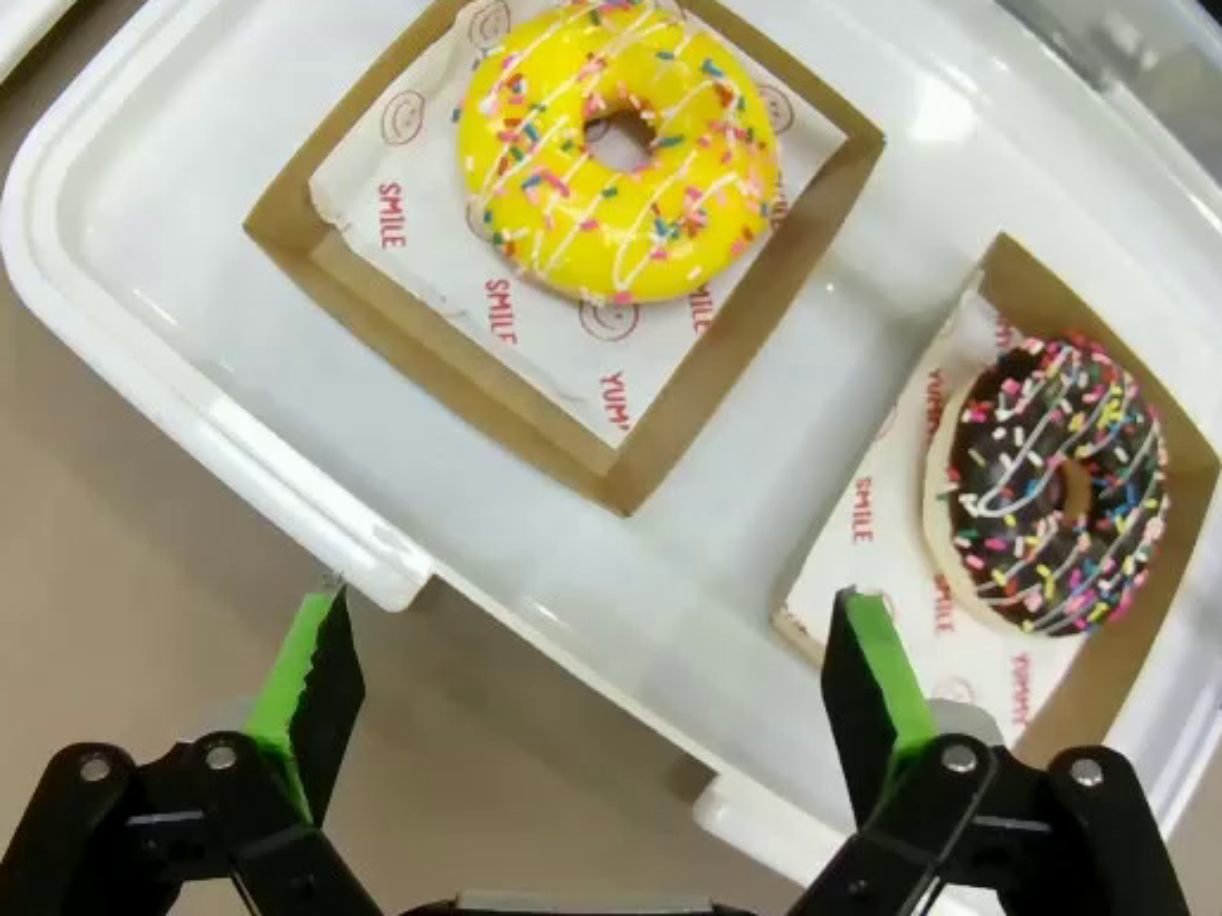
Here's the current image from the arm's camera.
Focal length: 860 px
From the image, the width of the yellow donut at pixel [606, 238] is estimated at 3.6 inches.
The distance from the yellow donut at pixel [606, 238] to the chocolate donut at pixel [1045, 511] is 6.0 inches.
